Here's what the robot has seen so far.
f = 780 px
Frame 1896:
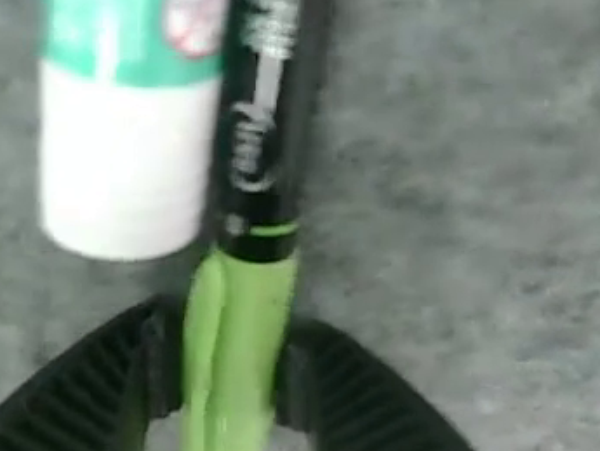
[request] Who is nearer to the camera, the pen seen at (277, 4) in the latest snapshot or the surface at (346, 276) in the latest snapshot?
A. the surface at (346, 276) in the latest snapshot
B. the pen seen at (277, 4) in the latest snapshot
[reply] B
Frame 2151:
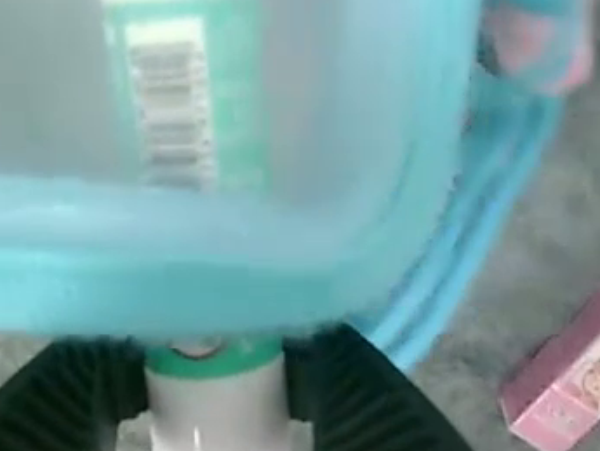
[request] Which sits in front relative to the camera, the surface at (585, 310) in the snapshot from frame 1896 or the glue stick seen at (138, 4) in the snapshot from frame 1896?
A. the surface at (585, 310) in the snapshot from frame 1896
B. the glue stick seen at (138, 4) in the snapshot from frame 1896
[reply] B
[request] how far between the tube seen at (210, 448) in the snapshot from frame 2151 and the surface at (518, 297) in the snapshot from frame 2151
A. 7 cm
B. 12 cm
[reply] B
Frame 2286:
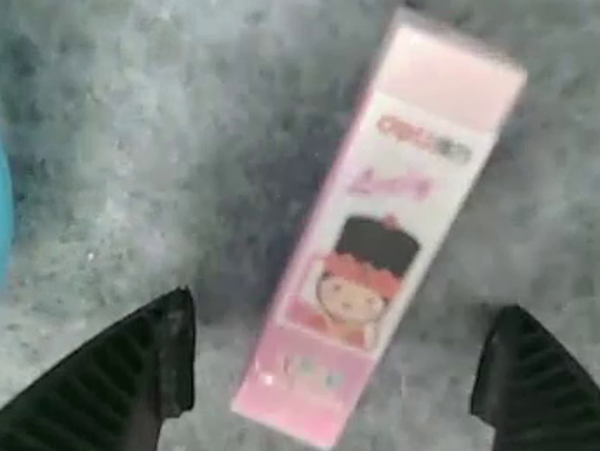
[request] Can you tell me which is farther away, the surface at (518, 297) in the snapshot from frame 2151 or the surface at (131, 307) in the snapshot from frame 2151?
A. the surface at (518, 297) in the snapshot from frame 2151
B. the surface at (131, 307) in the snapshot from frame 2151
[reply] A
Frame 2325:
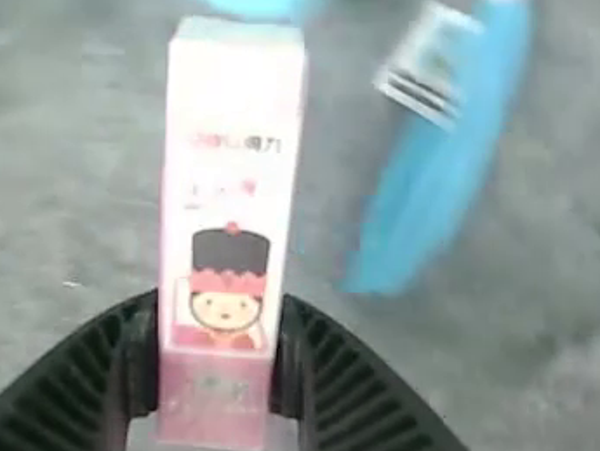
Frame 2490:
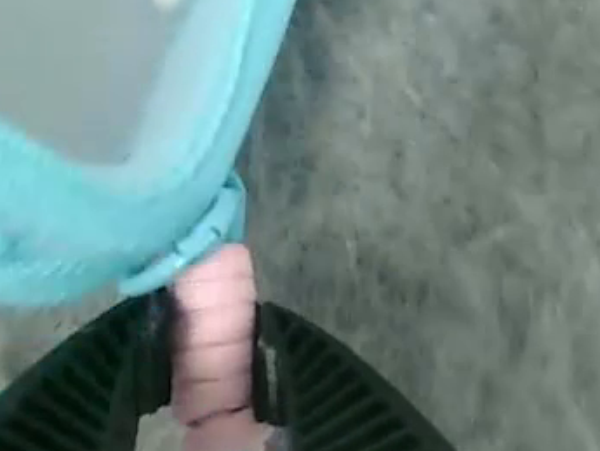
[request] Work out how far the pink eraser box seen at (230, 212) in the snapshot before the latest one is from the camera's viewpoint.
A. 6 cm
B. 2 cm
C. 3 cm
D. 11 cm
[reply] D
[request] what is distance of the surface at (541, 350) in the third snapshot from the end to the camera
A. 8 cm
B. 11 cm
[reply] B
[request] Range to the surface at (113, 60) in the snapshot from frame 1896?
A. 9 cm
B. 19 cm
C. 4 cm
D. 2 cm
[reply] A
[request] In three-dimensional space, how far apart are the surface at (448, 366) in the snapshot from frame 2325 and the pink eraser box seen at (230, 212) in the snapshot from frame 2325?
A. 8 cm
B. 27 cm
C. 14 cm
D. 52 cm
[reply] C
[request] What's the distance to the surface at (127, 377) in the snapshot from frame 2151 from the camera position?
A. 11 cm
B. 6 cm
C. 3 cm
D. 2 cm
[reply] A
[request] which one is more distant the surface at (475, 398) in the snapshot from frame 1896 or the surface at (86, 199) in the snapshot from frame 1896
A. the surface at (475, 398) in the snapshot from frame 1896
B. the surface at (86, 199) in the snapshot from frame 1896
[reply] A
